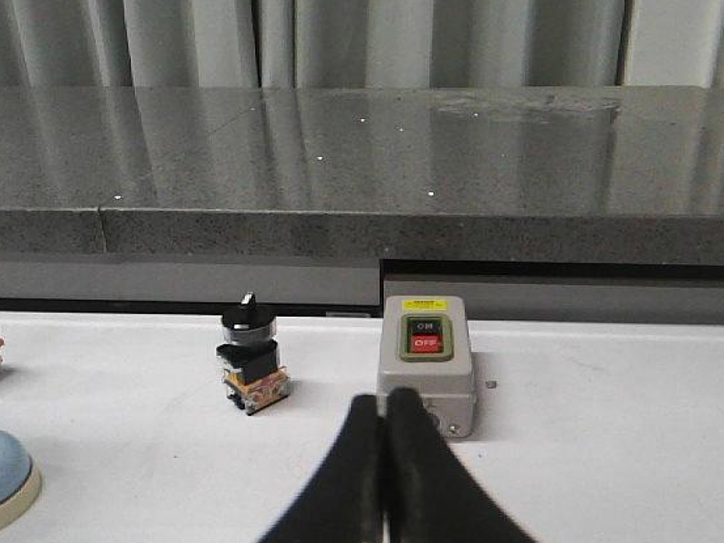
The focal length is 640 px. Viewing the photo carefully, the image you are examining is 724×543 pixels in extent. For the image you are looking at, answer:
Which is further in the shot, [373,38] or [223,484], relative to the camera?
[373,38]

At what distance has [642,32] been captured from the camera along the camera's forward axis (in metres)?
0.96

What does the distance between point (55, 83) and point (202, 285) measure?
0.74 m

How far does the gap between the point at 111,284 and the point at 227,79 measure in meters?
0.63

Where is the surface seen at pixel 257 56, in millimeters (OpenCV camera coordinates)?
(-177, -364, 1100)

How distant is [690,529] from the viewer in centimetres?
32.9

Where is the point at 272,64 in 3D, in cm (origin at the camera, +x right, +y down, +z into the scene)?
(-14.8, -34.5, 107.9)

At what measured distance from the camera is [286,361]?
1.596ft

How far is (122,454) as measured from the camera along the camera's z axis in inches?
15.70

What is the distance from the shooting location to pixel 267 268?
1.765 feet

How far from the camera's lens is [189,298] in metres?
0.56

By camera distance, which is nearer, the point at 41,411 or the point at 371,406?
the point at 371,406

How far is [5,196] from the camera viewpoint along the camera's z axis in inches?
21.82

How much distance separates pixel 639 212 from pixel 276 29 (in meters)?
0.76

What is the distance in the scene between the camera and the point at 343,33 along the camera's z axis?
107.0cm

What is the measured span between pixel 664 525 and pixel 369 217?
0.924 feet

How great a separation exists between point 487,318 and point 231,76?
73.7 centimetres

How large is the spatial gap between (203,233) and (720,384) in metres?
0.40

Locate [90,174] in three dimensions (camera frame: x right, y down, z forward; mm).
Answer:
(-251, -90, 609)

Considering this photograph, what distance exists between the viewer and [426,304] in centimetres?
45.2

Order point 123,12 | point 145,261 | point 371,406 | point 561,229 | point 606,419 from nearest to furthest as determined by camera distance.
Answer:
point 371,406
point 606,419
point 561,229
point 145,261
point 123,12

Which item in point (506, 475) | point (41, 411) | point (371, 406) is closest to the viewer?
point (371, 406)

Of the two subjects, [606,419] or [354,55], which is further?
[354,55]
